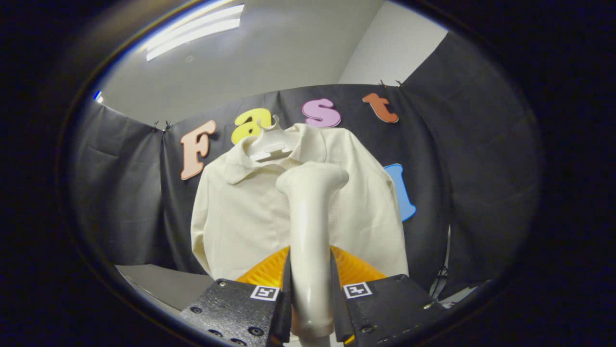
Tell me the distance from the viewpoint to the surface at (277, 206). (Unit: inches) 11.1 in
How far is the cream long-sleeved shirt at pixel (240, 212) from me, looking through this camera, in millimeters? 275 mm
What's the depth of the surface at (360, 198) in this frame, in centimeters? 29.6 cm
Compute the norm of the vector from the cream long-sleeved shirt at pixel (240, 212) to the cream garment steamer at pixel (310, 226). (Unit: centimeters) 20.4 cm
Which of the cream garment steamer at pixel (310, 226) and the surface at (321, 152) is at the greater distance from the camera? the surface at (321, 152)
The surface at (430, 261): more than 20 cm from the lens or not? yes
